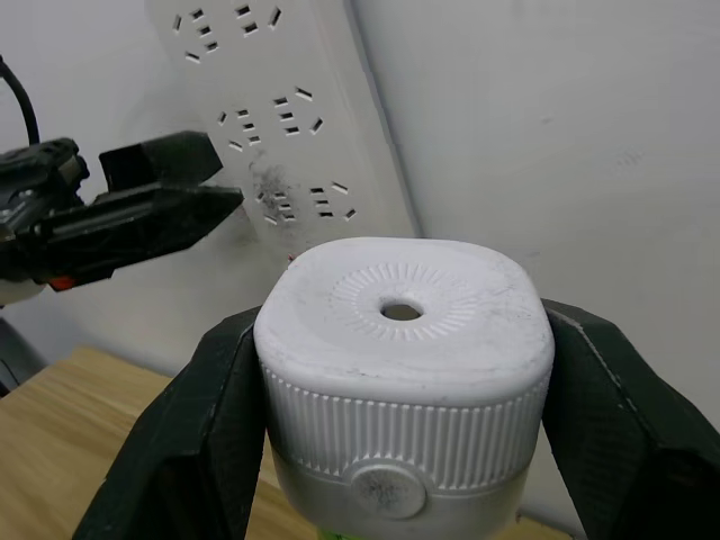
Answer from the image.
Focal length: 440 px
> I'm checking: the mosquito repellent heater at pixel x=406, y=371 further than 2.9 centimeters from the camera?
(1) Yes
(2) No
(1) Yes
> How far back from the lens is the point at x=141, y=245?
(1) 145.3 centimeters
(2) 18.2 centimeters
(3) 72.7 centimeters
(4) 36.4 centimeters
(2) 18.2 centimeters
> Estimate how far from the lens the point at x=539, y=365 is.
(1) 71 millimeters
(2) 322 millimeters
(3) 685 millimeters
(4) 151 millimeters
(1) 71 millimeters
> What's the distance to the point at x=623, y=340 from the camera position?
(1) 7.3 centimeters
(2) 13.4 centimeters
(1) 7.3 centimeters
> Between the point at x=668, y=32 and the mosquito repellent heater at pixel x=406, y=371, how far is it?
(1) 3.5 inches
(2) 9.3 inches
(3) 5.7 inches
(3) 5.7 inches
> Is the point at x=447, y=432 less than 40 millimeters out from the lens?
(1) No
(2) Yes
(1) No
